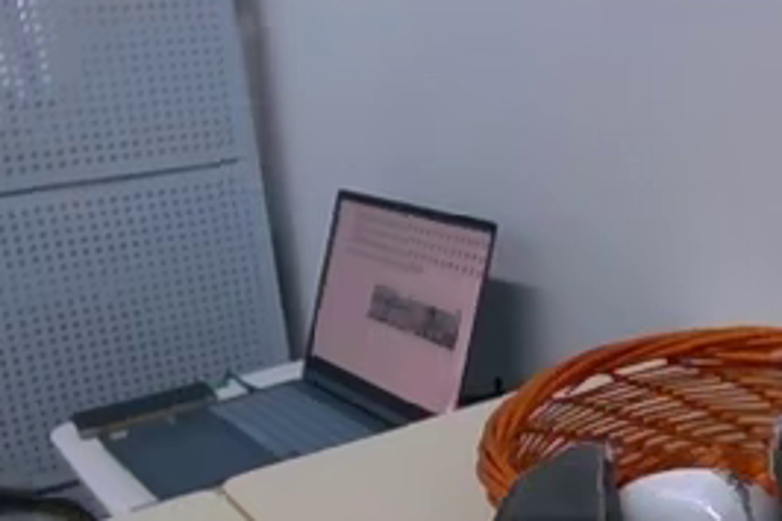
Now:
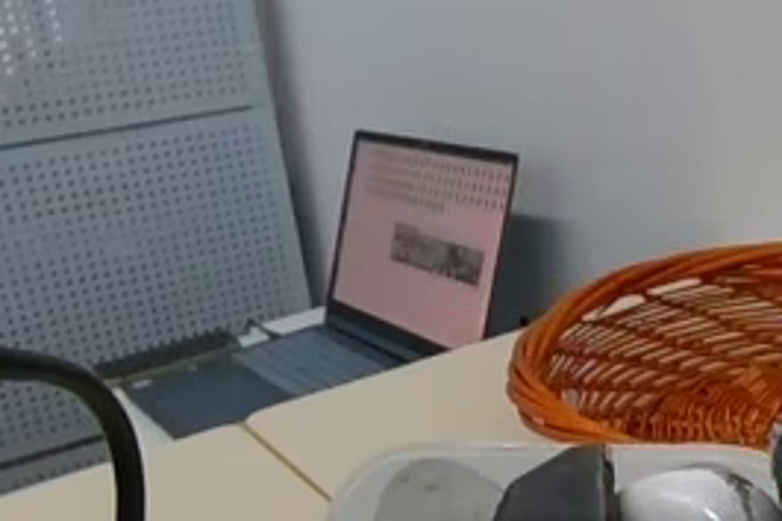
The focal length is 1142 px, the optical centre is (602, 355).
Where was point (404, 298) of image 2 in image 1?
[381, 357]
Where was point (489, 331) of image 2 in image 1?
[464, 396]
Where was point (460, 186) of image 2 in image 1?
[439, 251]
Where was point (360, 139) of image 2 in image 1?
[342, 199]
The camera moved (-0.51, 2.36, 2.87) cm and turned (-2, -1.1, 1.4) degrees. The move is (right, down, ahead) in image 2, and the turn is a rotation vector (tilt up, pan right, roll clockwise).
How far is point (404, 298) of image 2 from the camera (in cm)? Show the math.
Same point in image 1: (381, 357)
Lens distortion: small
Corrected for the turn = (381, 357) rotated by (2, 1.1, -1.4) degrees = (403, 322)
Disparity in y = 322 - 298 = 24 px
Pixels from centre = 322 - 355 = -33 px
Depth = (focal length * move down - pixels from centre * move ahead) / disparity = (1142 * 2.36 - (-33) * 2.87) / 24 = (2695.12 - (-94.71)) / 24 = 2789.83 / 24 = 116.2 cm
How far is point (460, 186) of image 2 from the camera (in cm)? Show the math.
Same point in image 1: (439, 251)
Lens distortion: small
Corrected for the turn = (439, 251) rotated by (2, 1.1, -1.4) degrees = (458, 215)
Disparity in y = 215 - 186 = 29 px
Pixels from centre = 215 - 355 = -140 px
Depth = (focal length * move down - pixels from centre * move ahead) / disparity = (1142 * 2.36 - (-140) * 2.87) / 29 = (2695.12 - (-401.8)) / 29 = 3096.92 / 29 = 106.8 cm
